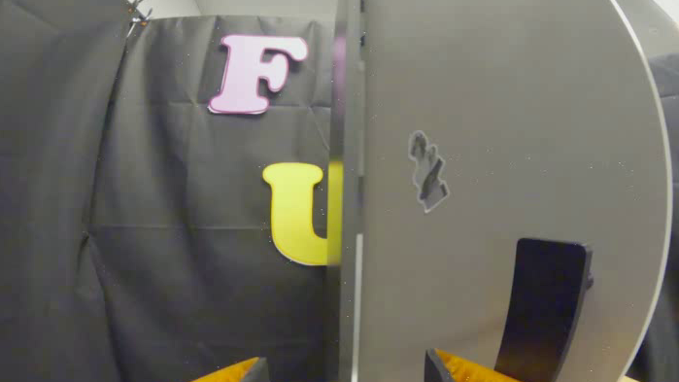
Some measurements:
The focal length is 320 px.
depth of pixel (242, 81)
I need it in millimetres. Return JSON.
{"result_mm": 918}
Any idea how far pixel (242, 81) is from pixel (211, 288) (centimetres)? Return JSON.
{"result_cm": 73.8}
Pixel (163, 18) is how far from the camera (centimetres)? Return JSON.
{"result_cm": 87.1}
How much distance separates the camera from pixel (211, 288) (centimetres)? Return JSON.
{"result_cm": 81.4}
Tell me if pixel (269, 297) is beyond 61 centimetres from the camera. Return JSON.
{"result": true}
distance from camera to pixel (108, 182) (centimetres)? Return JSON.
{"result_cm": 75.1}
